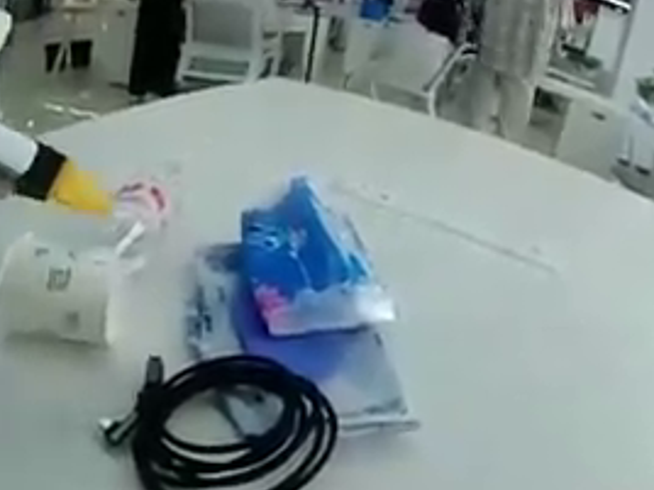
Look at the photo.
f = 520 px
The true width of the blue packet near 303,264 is 9.1 centimetres.
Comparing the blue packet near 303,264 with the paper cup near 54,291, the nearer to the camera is the paper cup.
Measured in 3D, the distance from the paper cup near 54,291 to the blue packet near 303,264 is 17.7 centimetres.
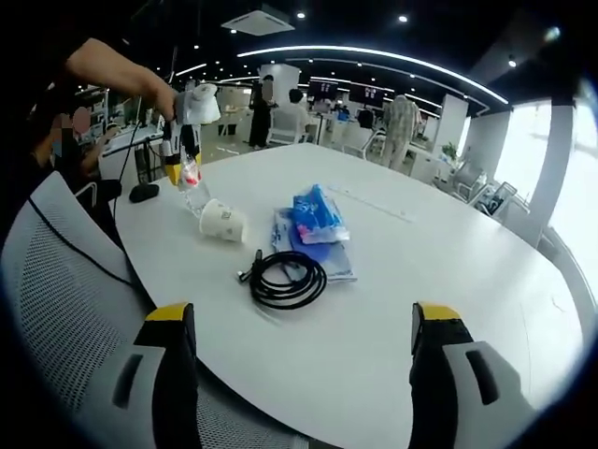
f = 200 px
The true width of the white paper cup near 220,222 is 5.8 centimetres.
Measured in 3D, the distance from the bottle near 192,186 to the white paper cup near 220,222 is 12.1 centimetres.
